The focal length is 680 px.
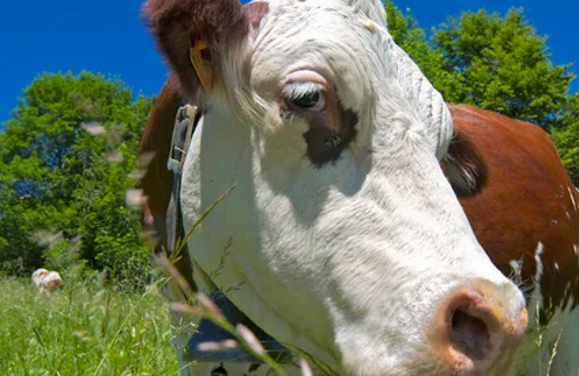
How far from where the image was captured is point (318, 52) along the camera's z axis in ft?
6.23

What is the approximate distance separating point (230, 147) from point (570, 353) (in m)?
2.59

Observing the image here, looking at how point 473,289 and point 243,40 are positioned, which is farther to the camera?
point 243,40

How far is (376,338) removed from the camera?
5.59 ft

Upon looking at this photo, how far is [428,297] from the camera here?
158 centimetres

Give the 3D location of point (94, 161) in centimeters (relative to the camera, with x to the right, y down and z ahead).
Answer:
(-59, -8, 210)

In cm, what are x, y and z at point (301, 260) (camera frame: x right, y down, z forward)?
(3, 20, 188)

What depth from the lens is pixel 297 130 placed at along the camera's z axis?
1.87 metres

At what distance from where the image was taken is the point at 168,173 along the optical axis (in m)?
2.90

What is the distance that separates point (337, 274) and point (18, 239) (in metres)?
23.6

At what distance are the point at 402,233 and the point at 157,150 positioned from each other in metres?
1.49

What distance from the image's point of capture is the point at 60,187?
2216 centimetres

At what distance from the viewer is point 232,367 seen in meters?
2.65

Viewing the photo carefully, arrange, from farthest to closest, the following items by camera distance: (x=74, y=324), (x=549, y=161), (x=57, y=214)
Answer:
(x=57, y=214)
(x=549, y=161)
(x=74, y=324)

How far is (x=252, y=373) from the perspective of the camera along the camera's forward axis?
265 centimetres

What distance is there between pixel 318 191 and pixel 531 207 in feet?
6.43

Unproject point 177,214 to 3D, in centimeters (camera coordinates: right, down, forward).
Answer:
(-41, 10, 252)

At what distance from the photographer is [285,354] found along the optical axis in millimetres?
2416

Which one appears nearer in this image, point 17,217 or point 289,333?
point 289,333

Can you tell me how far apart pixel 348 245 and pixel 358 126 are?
327 millimetres

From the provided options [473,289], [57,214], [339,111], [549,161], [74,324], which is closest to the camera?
[473,289]

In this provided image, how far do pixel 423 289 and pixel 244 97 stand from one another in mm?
781

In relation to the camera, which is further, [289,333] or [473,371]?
[289,333]
